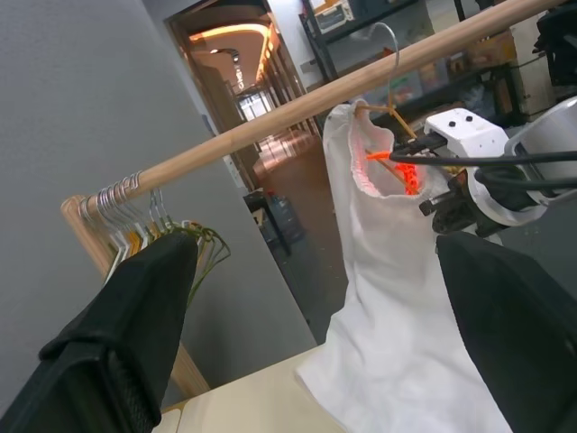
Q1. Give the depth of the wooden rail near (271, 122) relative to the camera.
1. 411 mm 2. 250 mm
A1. 1

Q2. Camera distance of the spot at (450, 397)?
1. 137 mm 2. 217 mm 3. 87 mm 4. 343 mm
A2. 4

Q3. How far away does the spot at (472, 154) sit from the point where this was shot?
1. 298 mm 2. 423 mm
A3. 1

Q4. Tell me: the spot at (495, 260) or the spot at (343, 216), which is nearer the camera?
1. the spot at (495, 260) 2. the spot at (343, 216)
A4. 1

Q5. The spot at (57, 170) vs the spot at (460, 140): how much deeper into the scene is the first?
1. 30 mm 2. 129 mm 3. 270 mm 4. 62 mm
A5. 3

